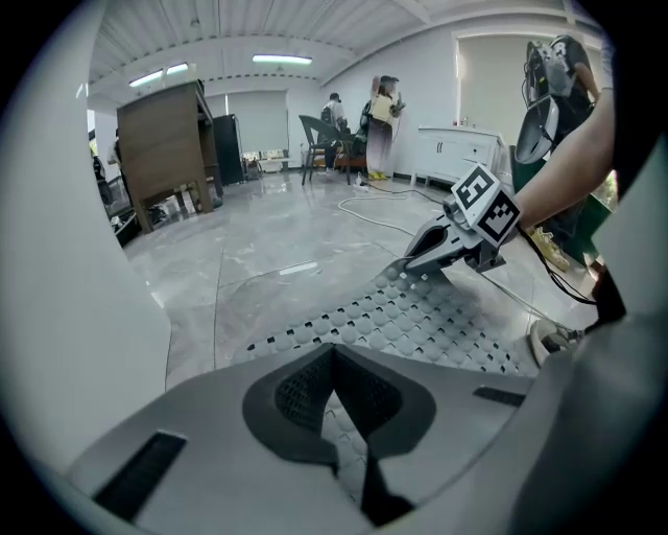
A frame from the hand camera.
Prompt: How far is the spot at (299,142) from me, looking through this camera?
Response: The distance from the camera to the spot at (299,142) is 385.9 cm.

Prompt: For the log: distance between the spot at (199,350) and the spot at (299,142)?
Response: The vector from the spot at (199,350) to the spot at (299,142) has a length of 538.3 cm.

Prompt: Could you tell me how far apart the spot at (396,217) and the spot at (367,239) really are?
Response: As the crow flies, the spot at (396,217) to the spot at (367,239) is 27.3 cm.

